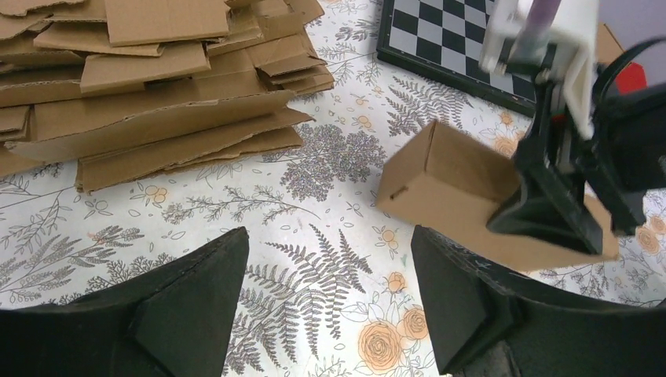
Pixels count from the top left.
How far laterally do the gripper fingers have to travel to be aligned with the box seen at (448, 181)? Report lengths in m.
0.085 m to the right
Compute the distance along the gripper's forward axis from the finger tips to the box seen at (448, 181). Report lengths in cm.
8.2 cm
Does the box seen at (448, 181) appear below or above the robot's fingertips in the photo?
above
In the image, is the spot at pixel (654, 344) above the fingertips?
no
